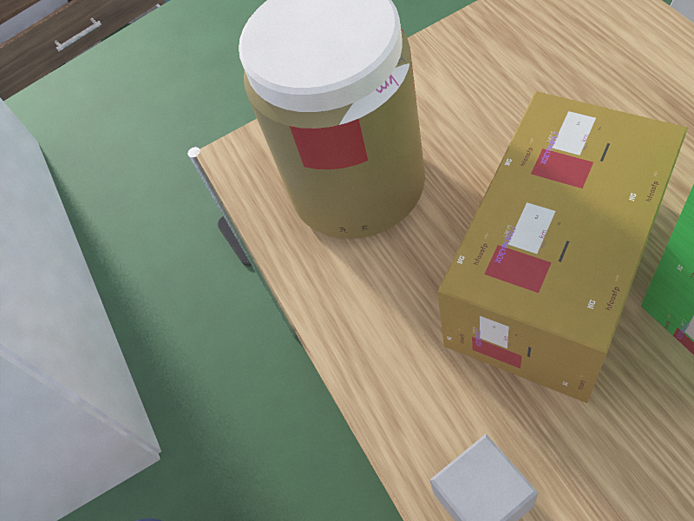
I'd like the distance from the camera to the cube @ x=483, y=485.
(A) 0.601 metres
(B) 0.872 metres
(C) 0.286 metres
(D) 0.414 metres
C
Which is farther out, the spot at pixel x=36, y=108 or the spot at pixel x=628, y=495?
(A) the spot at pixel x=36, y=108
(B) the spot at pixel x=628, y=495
A
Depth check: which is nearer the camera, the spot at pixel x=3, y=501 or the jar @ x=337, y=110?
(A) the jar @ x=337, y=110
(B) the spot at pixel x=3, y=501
A
